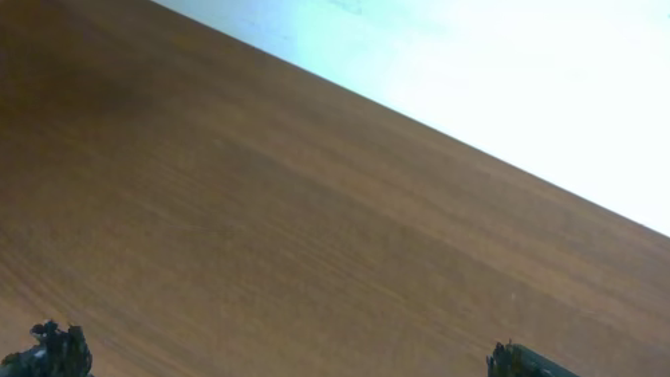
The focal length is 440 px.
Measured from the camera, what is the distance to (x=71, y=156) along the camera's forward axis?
0.483 meters

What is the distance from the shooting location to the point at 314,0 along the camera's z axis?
512 millimetres

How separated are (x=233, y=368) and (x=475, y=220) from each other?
12.56 inches

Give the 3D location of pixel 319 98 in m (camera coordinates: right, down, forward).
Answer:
(-0.022, -0.118, 0.584)

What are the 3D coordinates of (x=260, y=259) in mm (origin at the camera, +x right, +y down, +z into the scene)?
(-80, 76, 460)

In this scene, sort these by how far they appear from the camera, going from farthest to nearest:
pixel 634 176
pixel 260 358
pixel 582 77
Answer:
pixel 634 176, pixel 582 77, pixel 260 358

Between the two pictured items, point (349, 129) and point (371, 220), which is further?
point (349, 129)

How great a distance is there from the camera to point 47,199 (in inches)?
17.83

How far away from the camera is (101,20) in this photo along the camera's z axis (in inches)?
23.45

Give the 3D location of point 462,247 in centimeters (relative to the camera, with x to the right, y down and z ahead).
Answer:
(14.5, 6.8, 50.7)

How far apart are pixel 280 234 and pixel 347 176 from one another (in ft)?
0.367

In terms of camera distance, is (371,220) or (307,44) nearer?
(371,220)

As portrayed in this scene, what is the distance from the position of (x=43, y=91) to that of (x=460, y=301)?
0.558 meters

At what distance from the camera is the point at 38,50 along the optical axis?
1.812 ft

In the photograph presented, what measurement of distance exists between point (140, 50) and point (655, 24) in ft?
1.858

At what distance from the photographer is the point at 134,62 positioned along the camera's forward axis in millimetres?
568

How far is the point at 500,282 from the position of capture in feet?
1.615

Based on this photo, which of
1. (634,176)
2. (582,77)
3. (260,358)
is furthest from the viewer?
(634,176)

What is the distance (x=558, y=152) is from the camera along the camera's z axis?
0.530 meters

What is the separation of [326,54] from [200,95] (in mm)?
171

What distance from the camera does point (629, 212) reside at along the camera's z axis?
0.554 meters

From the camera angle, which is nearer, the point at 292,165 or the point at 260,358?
the point at 260,358

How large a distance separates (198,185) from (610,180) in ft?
1.561
